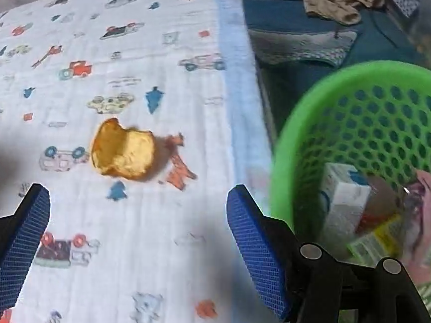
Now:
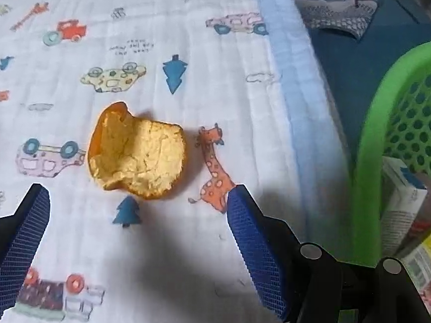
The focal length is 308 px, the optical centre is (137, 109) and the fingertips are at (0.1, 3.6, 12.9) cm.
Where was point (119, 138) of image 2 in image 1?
[113, 142]
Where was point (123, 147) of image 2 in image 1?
[116, 148]
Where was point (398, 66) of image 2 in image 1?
[325, 83]
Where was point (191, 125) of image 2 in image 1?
[163, 134]
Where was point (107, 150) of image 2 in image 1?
[104, 149]
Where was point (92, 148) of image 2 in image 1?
[94, 149]
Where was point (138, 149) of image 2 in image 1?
[126, 150]
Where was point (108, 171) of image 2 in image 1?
[104, 163]
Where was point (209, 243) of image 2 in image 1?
[171, 209]
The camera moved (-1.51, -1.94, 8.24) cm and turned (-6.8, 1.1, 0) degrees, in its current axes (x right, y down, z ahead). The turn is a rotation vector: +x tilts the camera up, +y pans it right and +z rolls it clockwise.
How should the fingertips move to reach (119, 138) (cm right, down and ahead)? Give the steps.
Same point in image 1: (113, 142)
Lens distortion: small
With the camera's turn undone = (113, 142) rotated by (6.8, -1.1, 0) degrees = (107, 105)
Shift in y = 105 - 138 = -33 px
Pixels from centre = 105 - 109 = -4 px
Depth = (focal length × move down - pixels from centre × move ahead) / shift = (308 × (-1.94) - (-4) × 8.24) / (-33) = (-597.52 - (-32.96)) / (-33) = -564.56 / (-33) = 17.1 cm
Right of the camera = (x - centre x) × depth / focal length = (119 - 137) × 17.1 / 308 = -1.0 cm
Down from the camera = (y - centre y) × depth / focal length = (138 - 109) × 17.1 / 308 = 1.6 cm
Offset = (right, down, depth) - fingertips = (-1.0, 1.6, 17.1) - (0.1, 3.6, 12.9) = (-1.1, -2.0, 4.2) cm
Would the fingertips close on that exact spot? no
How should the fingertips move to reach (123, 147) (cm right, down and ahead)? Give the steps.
Same point in image 1: (116, 148)
Lens distortion: small
With the camera's turn undone = (116, 148) rotated by (6.8, -1.1, 0) degrees = (110, 111)
Shift in y = 111 - 147 = -36 px
Pixels from centre = 111 - 109 = 2 px
Depth = (focal length × move down - pixels from centre × move ahead) / shift = (308 × (-1.94) - 2 × 8.24) / (-36) = (-597.52 - 16.48) / (-36) = -614 / (-36) = 17.1 cm
Right of the camera = (x - centre x) × depth / focal length = (123 - 137) × 17.1 / 308 = -0.8 cm
Down from the camera = (y - centre y) × depth / focal length = (147 - 109) × 17.1 / 308 = 2.1 cm
Offset = (right, down, depth) - fingertips = (-0.8, 2.1, 17.1) - (0.1, 3.6, 12.9) = (-0.9, -1.5, 4.2) cm
Would the fingertips close on that exact spot? no
